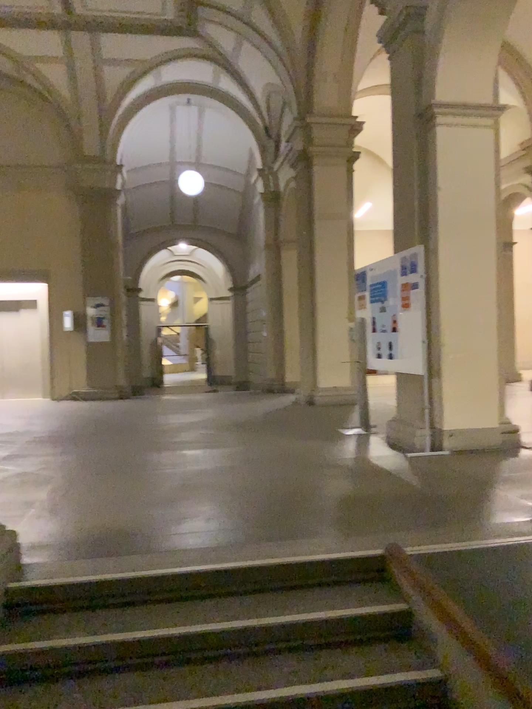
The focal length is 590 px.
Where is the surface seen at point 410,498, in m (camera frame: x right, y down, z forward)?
(0.96, 1.01, 3.91)

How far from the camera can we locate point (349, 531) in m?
3.29

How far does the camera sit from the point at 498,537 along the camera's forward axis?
10.2 feet

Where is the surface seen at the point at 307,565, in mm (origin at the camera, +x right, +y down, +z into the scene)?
(211, 1080, 2912)

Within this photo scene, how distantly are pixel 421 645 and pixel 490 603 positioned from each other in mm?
346

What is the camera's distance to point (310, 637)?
8.53ft

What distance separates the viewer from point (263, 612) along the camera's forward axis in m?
2.64

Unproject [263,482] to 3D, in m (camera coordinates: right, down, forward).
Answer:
(-0.01, 1.02, 4.45)

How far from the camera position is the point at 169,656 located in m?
2.46

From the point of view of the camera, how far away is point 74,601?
2682 millimetres

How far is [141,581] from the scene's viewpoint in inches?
109

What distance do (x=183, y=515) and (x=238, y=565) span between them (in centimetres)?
89

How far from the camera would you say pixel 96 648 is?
2.44 m

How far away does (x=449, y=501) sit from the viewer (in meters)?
3.81
